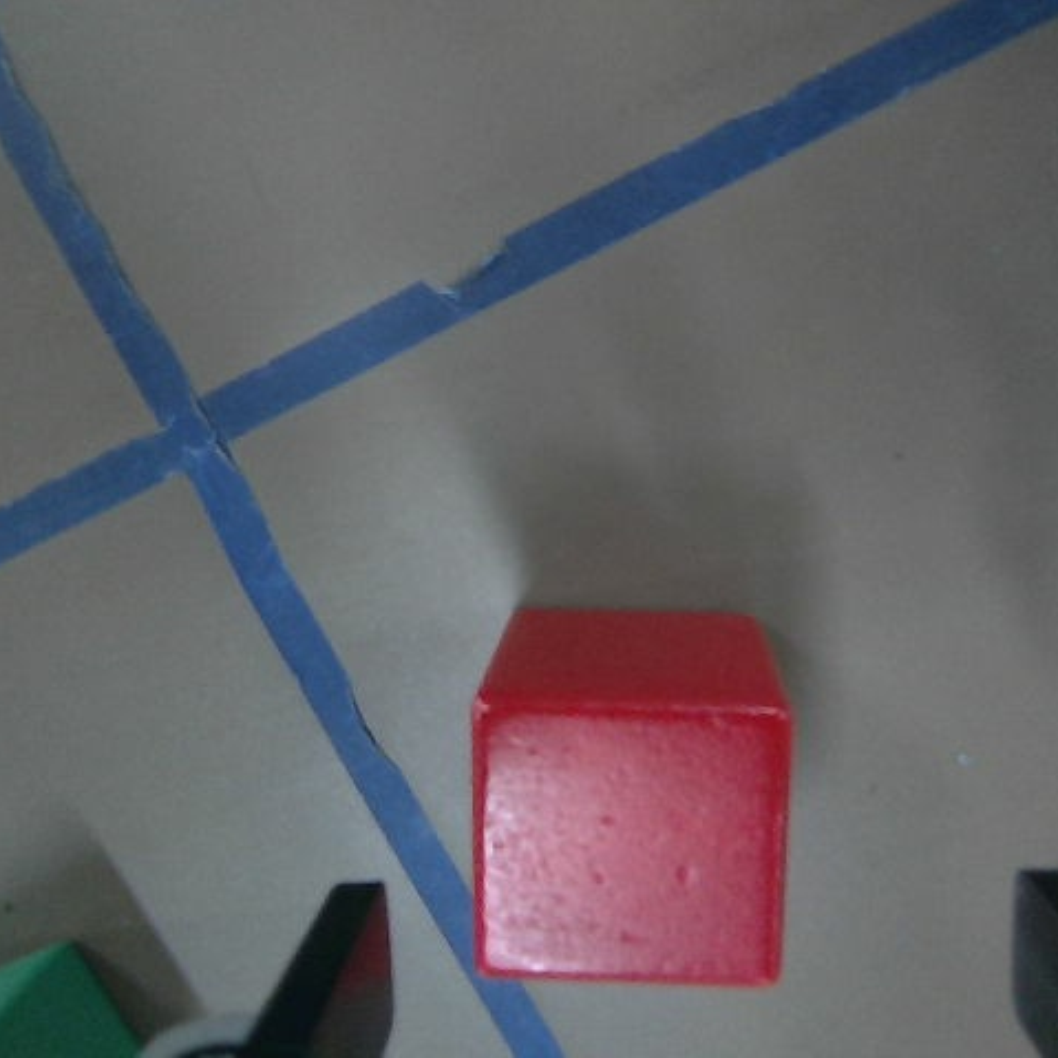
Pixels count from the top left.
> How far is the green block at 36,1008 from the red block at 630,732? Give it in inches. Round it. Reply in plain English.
6 inches or so.
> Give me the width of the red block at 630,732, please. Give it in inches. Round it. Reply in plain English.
Around 2 inches across.
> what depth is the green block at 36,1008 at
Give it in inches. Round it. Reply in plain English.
Looks like 8 inches.
